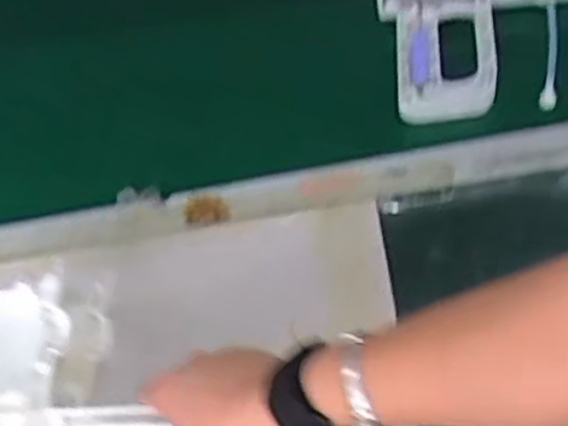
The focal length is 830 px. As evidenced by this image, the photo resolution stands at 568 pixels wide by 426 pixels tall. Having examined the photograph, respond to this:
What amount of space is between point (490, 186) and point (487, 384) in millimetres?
302

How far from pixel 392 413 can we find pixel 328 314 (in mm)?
229

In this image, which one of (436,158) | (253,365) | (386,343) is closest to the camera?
(386,343)

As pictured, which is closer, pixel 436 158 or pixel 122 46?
pixel 436 158

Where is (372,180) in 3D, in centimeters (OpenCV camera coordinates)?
(7.5, -2.7, 69.5)

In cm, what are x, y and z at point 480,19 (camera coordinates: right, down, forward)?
(18.6, -18.3, 77.5)

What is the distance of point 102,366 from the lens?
0.578 m

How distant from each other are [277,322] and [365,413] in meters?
0.230

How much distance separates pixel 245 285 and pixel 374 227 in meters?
0.108

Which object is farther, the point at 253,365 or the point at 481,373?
the point at 253,365

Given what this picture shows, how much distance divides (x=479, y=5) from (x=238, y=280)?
1.154 feet

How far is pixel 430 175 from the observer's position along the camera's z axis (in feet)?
2.274

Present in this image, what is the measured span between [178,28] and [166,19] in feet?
0.048

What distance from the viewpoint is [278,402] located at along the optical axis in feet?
1.475

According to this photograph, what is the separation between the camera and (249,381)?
47.1 cm

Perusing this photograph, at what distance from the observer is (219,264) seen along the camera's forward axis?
2.108 feet

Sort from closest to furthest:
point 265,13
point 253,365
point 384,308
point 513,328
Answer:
point 513,328 < point 253,365 < point 384,308 < point 265,13

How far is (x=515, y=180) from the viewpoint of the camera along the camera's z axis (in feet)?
2.173

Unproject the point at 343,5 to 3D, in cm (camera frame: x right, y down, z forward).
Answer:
(6.3, -21.2, 86.2)

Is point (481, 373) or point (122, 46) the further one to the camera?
point (122, 46)

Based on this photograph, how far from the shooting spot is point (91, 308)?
60.3cm

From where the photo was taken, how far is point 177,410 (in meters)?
0.488

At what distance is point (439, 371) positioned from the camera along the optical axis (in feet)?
1.289
